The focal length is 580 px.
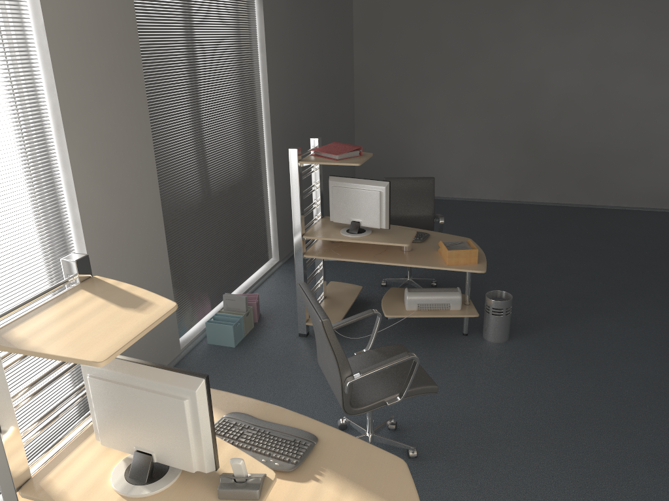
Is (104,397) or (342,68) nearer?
(104,397)

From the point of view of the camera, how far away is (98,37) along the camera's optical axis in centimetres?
341

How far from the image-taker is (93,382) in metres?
2.02

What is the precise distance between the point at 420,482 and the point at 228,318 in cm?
217

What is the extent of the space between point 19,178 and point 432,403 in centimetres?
284

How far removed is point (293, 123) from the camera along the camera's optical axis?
6398 mm

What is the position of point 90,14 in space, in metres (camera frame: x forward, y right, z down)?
(3.33, -1.40, -1.36)

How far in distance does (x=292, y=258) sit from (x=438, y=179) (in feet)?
10.3

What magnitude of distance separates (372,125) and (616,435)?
19.9 ft

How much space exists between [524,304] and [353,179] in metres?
2.06

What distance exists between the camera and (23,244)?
10.2 feet

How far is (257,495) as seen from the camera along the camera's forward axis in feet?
6.29

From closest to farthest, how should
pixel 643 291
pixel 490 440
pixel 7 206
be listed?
1. pixel 7 206
2. pixel 490 440
3. pixel 643 291

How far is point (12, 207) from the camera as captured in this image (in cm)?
300

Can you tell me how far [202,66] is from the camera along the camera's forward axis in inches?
183

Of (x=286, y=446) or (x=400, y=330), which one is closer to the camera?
(x=286, y=446)

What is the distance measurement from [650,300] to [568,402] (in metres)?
2.01

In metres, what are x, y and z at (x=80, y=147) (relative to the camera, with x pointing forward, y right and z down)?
(3.34, -1.47, -0.60)

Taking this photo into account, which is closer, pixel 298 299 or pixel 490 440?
pixel 490 440

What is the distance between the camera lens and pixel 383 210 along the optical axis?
14.3 feet

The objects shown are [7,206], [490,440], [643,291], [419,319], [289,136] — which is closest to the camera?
[7,206]

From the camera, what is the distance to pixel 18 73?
3.09 meters

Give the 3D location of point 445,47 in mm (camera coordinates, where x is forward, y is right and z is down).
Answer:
(7994, 1528, -2808)
